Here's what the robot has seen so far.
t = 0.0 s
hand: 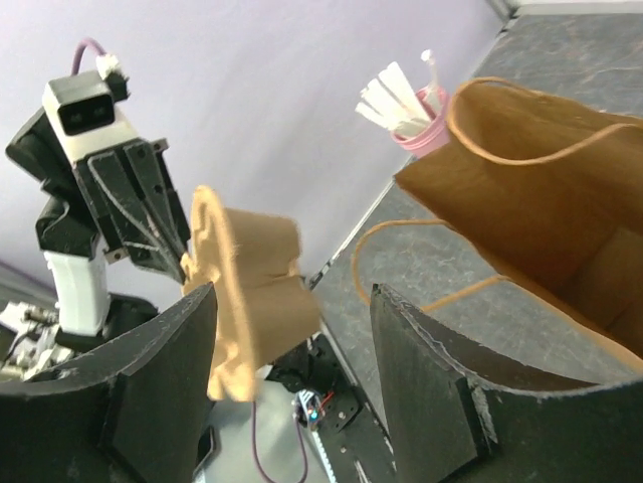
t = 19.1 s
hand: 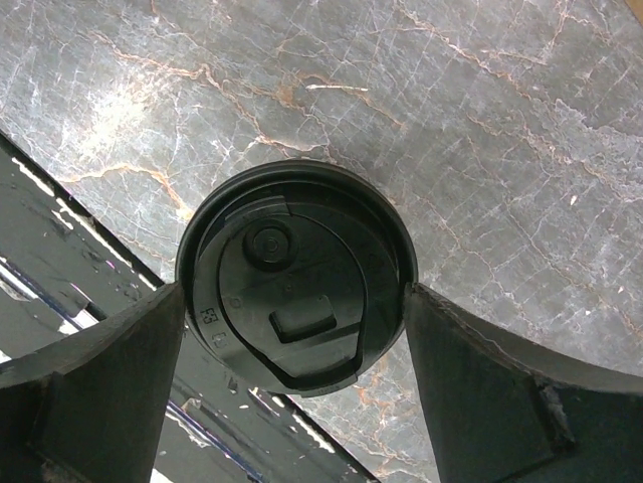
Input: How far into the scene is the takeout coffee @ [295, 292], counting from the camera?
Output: 14.6 cm
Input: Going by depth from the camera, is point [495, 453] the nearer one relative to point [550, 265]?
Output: Yep
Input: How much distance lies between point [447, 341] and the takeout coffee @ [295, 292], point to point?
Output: 5.5 cm
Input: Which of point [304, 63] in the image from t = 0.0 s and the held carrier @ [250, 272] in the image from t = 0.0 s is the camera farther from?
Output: Point [304, 63] in the image from t = 0.0 s
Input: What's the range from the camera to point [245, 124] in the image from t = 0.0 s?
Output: 85.4 cm
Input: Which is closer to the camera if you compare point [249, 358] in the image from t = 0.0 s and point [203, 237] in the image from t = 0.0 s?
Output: Point [249, 358] in the image from t = 0.0 s
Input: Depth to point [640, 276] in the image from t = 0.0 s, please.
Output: 49.4 cm
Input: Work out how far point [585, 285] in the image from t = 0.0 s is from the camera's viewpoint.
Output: 53.5 cm
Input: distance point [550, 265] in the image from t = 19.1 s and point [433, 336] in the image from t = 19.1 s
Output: 19.9 cm
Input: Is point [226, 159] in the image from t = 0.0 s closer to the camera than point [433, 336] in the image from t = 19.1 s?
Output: Nope
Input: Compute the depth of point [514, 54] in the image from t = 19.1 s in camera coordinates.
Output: 23.8 cm
